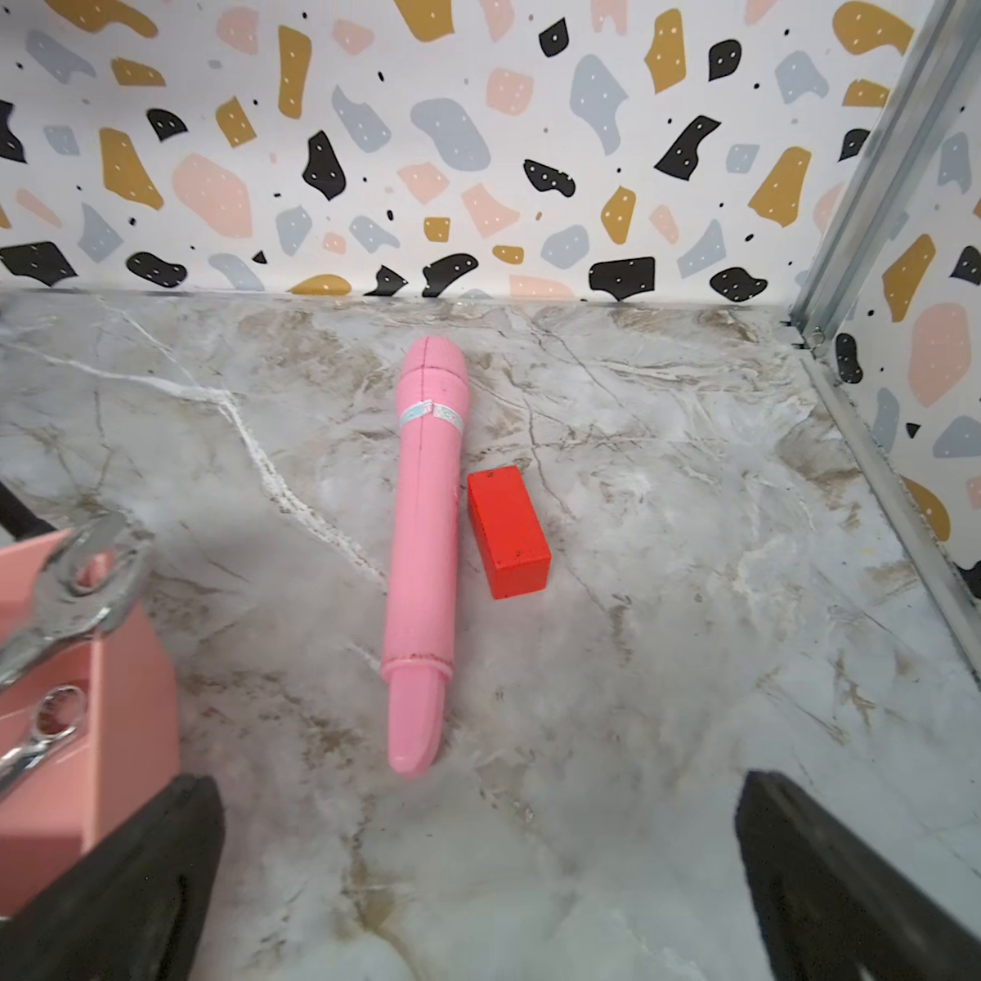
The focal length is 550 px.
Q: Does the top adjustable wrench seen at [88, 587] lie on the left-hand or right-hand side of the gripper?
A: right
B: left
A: B
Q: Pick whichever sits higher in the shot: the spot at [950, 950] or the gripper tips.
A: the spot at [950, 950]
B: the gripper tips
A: B
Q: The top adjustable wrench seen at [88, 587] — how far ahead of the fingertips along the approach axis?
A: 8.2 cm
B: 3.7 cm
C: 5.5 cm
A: A
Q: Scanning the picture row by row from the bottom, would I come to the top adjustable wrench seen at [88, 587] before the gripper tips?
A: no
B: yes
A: A
